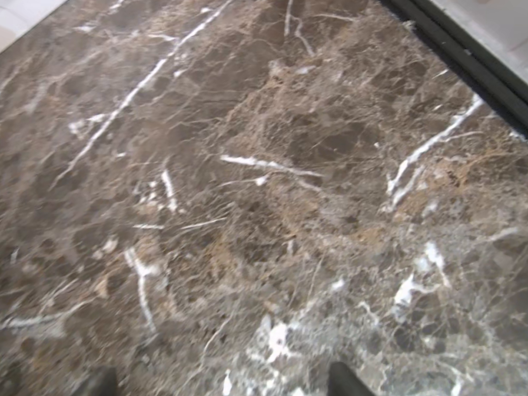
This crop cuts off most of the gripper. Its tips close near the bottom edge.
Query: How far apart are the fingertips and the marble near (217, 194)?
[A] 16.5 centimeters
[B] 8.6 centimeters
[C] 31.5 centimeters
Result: [A]
